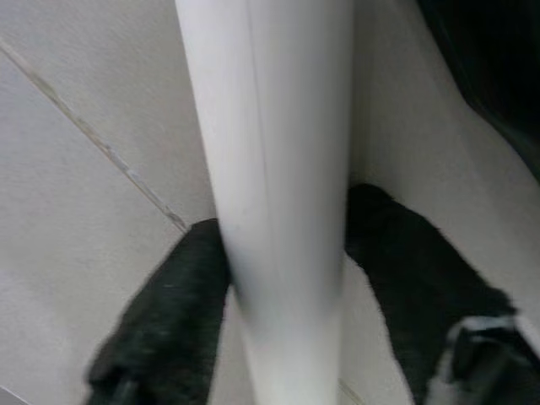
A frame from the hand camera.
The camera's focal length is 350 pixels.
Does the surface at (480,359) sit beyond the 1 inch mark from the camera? yes
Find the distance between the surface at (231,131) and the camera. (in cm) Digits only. 6.4
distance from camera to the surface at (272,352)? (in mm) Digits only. 97
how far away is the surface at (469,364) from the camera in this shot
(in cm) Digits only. 7.9
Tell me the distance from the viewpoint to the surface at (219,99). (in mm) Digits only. 62
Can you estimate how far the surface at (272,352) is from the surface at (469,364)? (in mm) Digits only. 49
